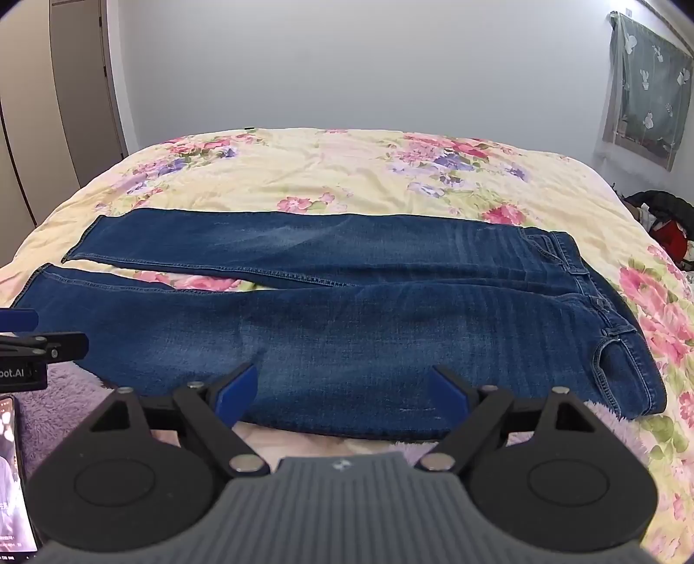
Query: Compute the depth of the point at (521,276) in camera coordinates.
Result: 42 centimetres
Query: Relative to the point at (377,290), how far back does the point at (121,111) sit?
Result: 176 centimetres
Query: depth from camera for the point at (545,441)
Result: 6 centimetres
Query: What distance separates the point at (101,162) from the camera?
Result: 210 centimetres
